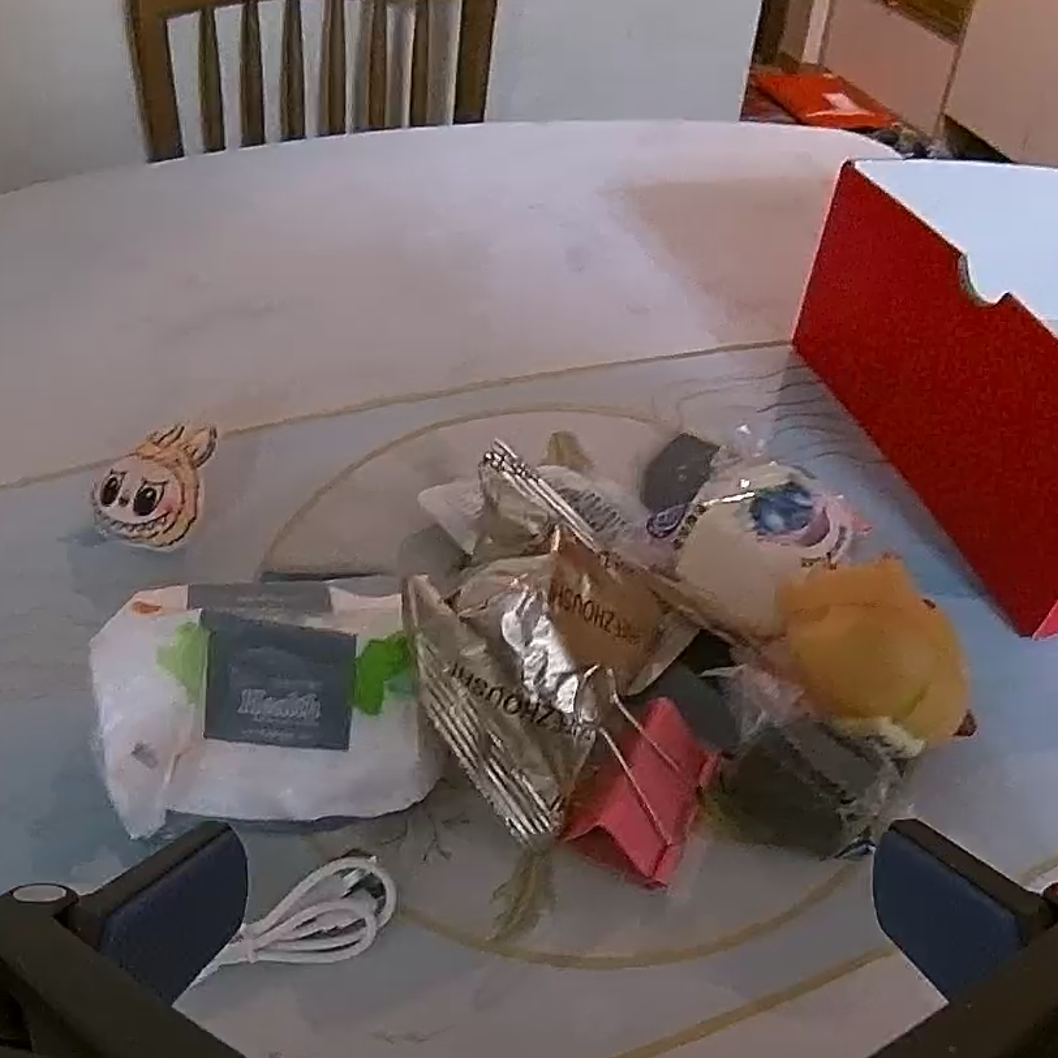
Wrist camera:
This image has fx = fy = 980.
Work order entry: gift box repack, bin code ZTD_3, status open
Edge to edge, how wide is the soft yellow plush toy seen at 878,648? About 49 mm across.
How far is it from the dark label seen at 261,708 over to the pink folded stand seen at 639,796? The distance is about 115 mm.
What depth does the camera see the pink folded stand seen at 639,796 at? I'd say 283 mm.
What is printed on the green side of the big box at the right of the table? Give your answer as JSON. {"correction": "The big box's long side facing the table is red, not green, and no print is visible on it."}
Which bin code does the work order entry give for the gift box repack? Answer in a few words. Bin code ZTD_3
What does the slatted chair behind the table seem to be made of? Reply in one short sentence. It seems to be made of wood.
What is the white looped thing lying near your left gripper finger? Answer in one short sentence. It is a bundled white cable.
